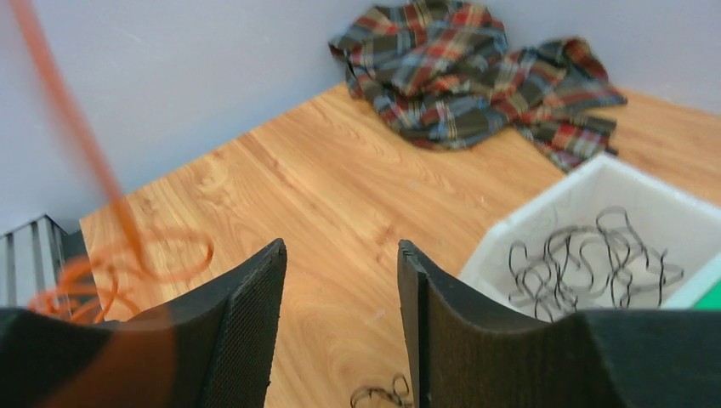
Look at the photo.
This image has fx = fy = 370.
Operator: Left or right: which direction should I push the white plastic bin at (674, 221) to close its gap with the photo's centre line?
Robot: Left
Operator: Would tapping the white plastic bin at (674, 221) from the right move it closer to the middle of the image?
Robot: Yes
